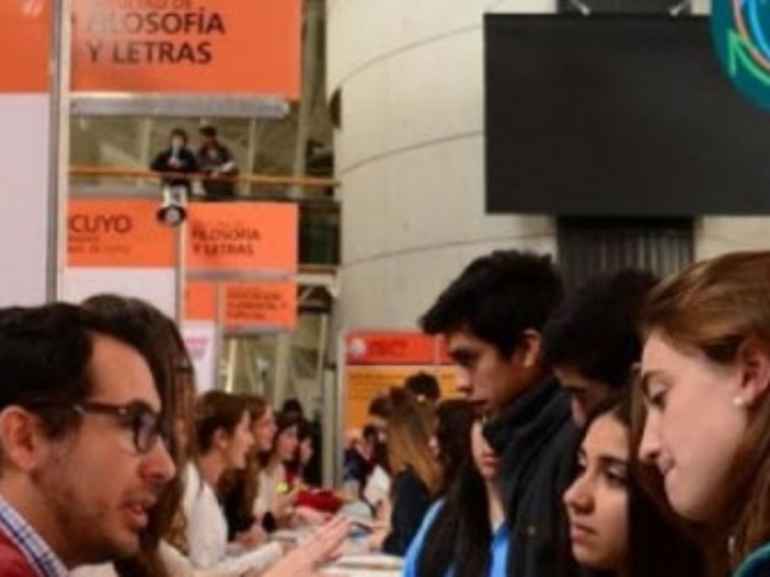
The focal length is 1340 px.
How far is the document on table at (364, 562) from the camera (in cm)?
568.0
